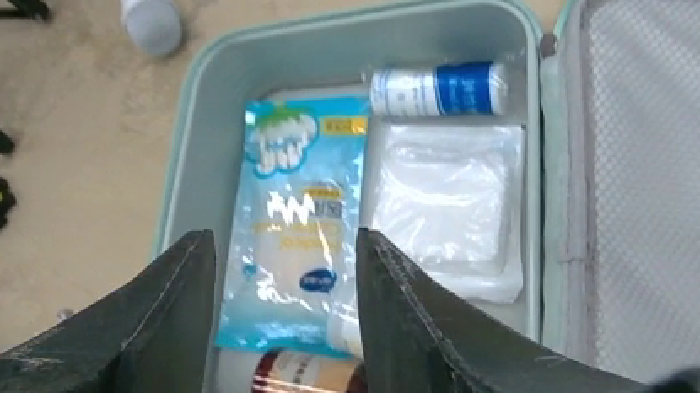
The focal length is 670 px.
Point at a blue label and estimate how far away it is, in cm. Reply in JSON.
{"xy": [463, 86], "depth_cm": 39.6}
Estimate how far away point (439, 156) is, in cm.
40.9
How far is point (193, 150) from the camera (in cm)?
43.3
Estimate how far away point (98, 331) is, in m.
0.09
